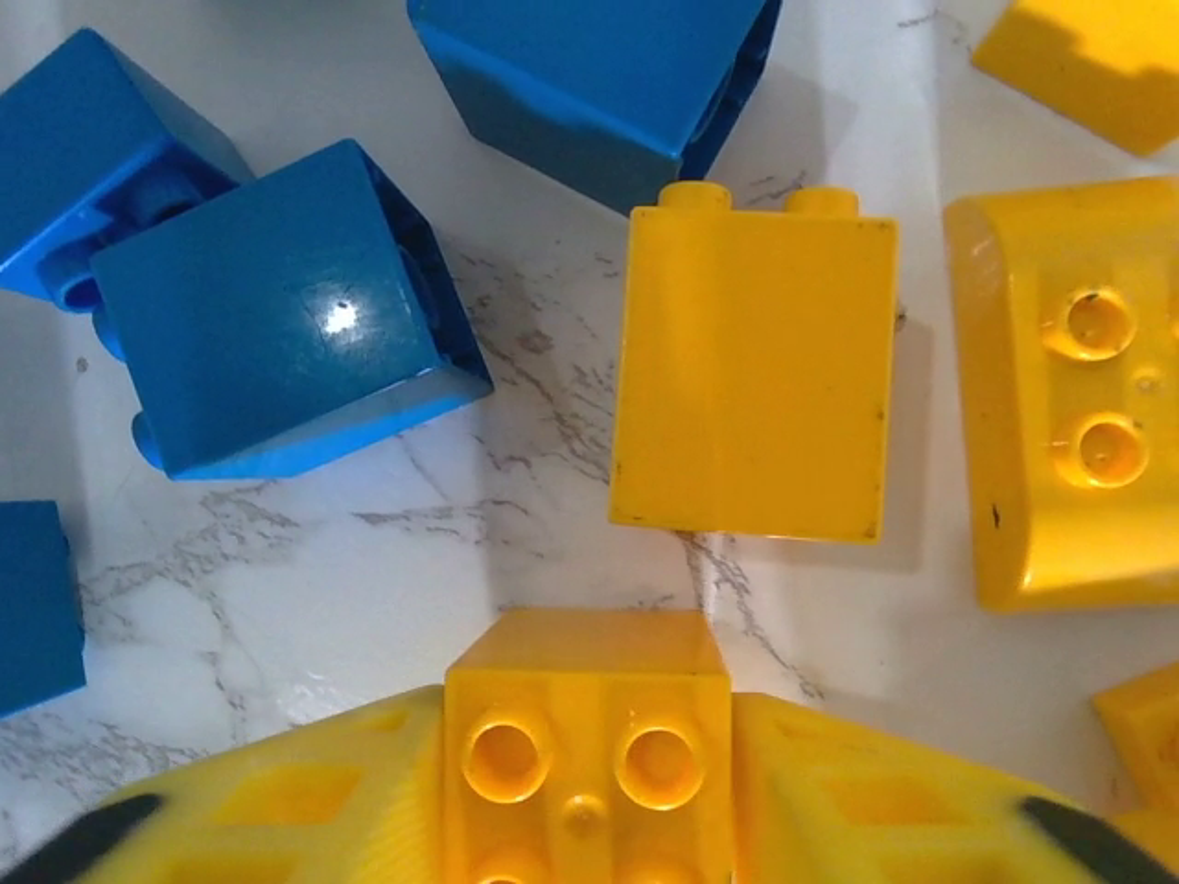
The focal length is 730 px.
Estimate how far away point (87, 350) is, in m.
0.13
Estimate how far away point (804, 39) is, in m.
0.12
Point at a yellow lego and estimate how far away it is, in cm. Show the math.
Location: (750, 422)
Edge pixels: (744, 530), (766, 212)
Apparent span = sqrt((766 - 744)**2 + (530 - 212)**2) = 319 px
Physical span ~ 3.8 cm
Depth = focal length * physical span / apparent span = 730 * 3.8 / 319 = 8.7 cm
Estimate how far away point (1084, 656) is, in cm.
11.0
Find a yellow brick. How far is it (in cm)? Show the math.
Location: (586, 717)
Edge pixels: (446, 746), (728, 746)
Apparent span = 728 - 446 = 282 px
Physical span ~ 3.0 cm
Depth = focal length * physical span / apparent span = 730 * 3.0 / 282 = 7.8 cm
